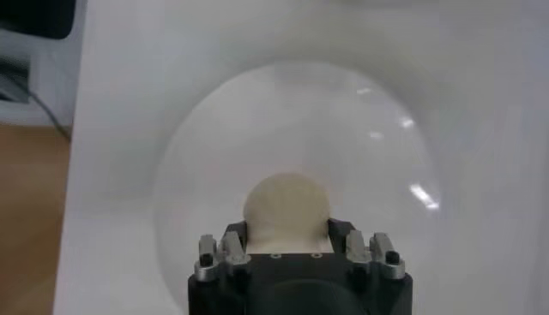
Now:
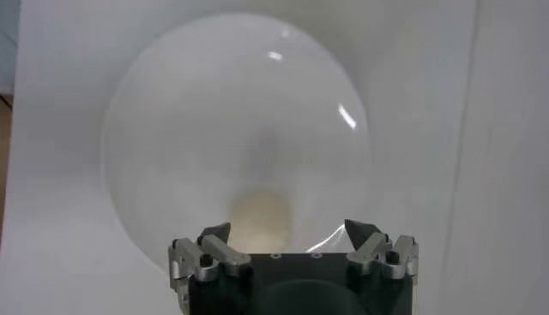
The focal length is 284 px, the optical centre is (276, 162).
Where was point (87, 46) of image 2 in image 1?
[140, 104]
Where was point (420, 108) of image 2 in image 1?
[497, 150]
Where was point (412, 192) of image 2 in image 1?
[488, 248]
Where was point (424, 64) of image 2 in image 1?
[500, 100]
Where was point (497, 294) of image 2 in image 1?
out of view
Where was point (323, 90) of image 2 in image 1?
[385, 138]
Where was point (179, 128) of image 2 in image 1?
[229, 186]
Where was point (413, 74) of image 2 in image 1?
[487, 113]
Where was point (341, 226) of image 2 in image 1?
hidden
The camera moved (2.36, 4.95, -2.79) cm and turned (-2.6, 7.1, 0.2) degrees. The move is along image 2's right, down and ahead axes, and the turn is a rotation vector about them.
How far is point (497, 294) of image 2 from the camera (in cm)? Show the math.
In image 1: out of view, so can't triangulate
Depth ≈ 51.6 cm
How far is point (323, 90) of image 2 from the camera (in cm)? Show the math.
In image 1: (385, 138)
Lens distortion: small
Corrected for the turn = (385, 138) rotated by (2.6, -7.1, -0.2) degrees = (347, 126)
Parallax in y = 126 - 90 = 36 px
Pixels from centre = 126 - 162 = -36 px
Depth = (focal length × move down - pixels from centre × move ahead) / parallax = (284 × 4.95 - (-36) × (-2.79)) / 36 = (1405.8 - 100.44) / 36 = 1305.36 / 36 = 36.3 cm
